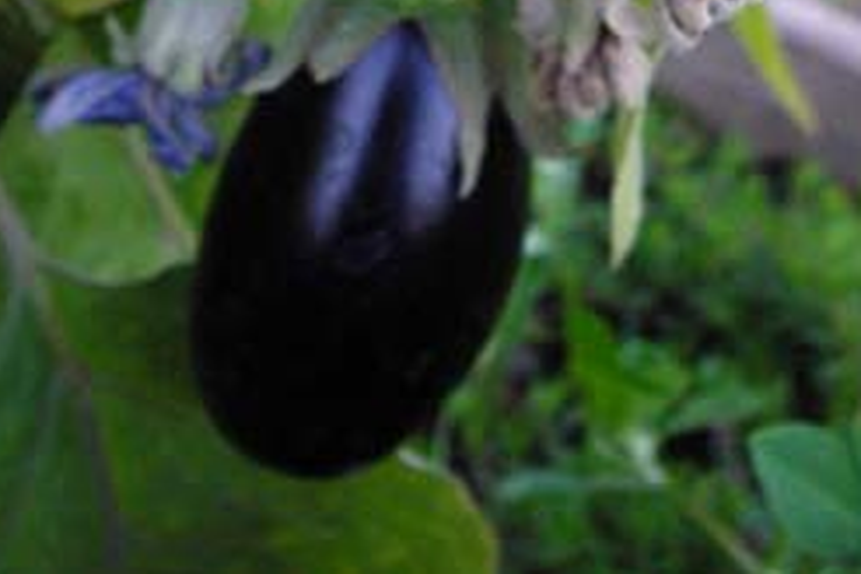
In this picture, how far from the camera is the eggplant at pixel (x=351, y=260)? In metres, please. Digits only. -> 0.596
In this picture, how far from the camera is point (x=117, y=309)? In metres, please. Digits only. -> 0.675
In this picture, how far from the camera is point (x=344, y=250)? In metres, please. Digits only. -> 0.596
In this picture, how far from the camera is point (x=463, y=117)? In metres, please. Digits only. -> 0.583
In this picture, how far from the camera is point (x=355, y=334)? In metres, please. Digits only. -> 0.598
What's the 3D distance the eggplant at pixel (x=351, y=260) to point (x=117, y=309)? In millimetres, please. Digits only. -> 91
